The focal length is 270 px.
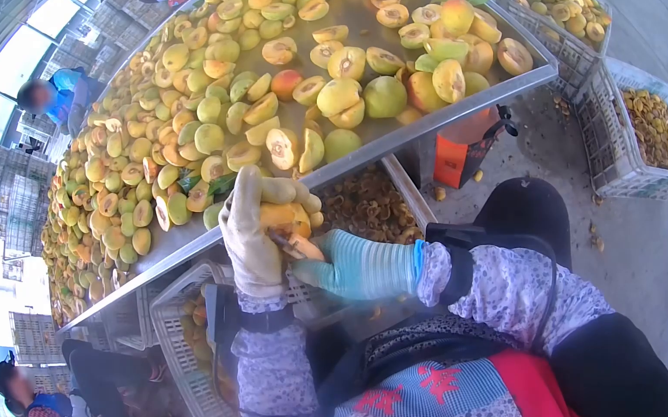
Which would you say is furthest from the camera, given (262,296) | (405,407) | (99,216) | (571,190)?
(571,190)

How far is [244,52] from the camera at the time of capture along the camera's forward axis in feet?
1.744

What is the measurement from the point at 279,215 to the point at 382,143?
159 millimetres

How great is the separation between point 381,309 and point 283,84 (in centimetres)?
60.5

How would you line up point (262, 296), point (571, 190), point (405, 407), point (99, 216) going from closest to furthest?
point (405, 407) → point (262, 296) → point (99, 216) → point (571, 190)

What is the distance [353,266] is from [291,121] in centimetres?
31.9

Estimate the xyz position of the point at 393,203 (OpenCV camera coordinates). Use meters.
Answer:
(0.161, -0.013, 0.707)

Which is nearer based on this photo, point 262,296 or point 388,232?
point 262,296

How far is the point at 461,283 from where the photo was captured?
215 millimetres

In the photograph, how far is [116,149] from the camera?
1.677 feet

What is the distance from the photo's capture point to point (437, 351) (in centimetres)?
30.1

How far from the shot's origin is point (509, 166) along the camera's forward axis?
66.8 centimetres

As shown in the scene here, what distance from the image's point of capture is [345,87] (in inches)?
13.87

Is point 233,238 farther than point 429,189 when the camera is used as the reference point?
No

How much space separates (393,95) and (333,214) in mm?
482

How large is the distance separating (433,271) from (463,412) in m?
0.131

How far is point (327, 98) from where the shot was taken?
359 millimetres

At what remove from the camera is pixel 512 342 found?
0.824ft

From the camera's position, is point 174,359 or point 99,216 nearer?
point 99,216

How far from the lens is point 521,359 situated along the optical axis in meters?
0.175

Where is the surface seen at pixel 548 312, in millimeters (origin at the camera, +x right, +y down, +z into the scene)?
(205, 98, 178)

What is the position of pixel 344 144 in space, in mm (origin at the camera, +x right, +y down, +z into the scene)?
(15, -89, 359)

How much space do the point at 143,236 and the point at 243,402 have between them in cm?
44.0
